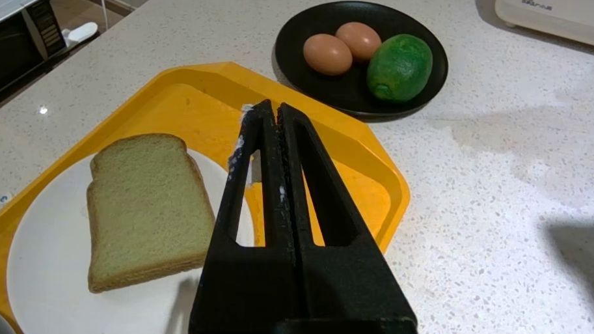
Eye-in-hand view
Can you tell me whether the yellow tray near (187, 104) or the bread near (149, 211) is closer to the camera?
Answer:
the bread
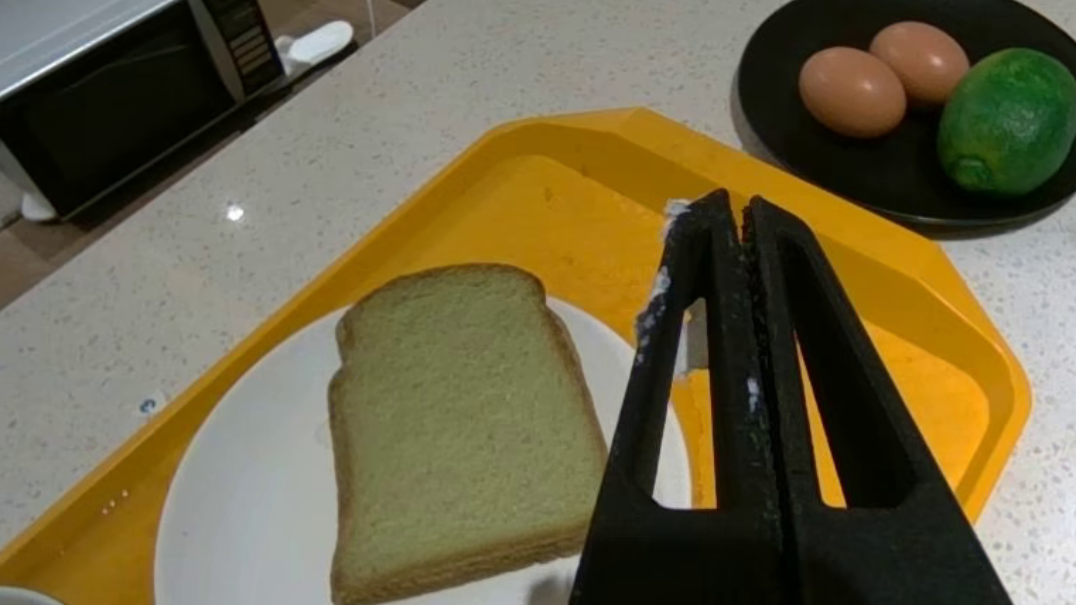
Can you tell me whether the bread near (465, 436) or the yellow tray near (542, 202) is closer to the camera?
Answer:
the bread
